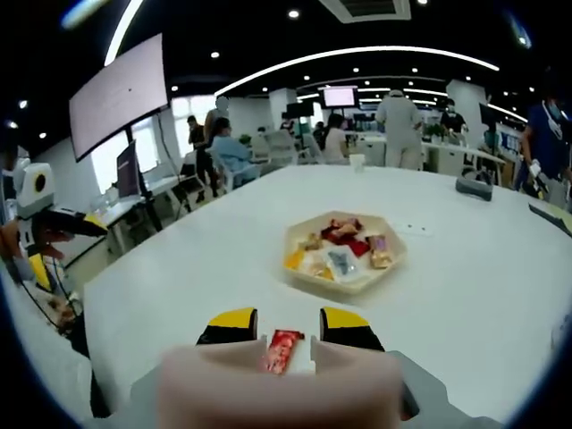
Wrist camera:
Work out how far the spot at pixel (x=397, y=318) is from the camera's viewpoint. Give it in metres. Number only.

0.185

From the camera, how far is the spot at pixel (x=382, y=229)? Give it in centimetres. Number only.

33.0

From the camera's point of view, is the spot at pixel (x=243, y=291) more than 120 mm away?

yes

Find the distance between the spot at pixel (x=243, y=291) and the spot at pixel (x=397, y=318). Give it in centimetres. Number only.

22.3

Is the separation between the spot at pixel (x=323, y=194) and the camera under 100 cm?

yes

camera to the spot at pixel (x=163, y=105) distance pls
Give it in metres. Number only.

0.464

